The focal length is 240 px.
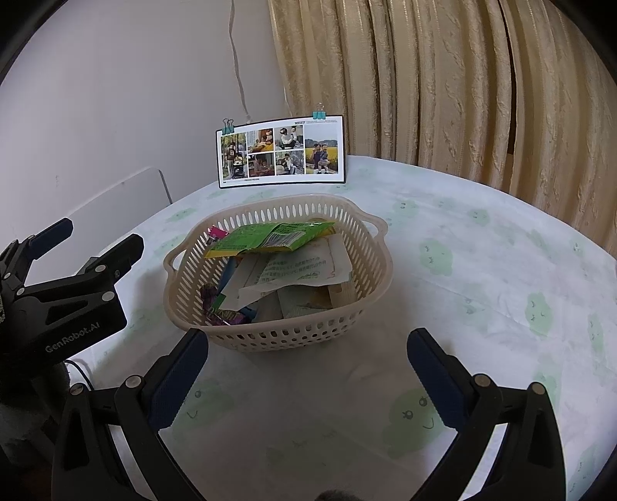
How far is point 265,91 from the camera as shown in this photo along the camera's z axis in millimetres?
943

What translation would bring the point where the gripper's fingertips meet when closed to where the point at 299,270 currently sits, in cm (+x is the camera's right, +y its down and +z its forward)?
(-0.6, -3.1, 2.7)

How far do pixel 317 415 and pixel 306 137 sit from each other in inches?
18.37

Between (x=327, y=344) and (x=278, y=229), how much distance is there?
4.03 inches

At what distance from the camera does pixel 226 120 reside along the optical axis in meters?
0.89

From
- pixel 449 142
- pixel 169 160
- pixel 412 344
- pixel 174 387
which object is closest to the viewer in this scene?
pixel 174 387

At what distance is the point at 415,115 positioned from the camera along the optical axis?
0.66 metres

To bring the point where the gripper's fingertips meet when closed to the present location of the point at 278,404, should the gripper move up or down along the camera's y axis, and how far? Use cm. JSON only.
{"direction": "down", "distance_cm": 6.7}

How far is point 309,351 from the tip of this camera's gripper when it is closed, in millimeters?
65

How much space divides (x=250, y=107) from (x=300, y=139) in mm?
751

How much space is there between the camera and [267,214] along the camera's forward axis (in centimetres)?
25.4

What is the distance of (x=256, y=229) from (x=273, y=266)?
0.05 metres

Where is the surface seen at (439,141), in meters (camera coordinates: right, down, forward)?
(0.501, -0.459, 0.716)

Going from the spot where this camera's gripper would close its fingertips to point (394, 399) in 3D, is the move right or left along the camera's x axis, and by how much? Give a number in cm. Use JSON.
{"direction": "right", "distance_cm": 6.2}

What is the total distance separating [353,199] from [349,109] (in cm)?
69.6

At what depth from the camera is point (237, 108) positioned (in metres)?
0.90

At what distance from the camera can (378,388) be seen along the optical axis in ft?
0.49

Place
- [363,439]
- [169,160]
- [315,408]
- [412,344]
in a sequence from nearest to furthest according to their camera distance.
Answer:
[412,344], [363,439], [315,408], [169,160]

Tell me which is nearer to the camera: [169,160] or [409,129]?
[409,129]

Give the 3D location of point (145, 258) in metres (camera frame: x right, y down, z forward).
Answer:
(-0.262, -0.006, 0.320)

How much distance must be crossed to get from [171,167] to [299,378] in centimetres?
97.0

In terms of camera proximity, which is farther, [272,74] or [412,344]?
[272,74]

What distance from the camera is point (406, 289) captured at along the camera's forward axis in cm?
22.4

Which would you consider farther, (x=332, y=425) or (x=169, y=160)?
(x=169, y=160)

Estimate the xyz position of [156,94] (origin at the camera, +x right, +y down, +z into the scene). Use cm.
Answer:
(-58.8, -65.6, 60.8)

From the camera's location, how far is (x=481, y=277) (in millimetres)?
221

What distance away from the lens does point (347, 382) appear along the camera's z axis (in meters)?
0.16
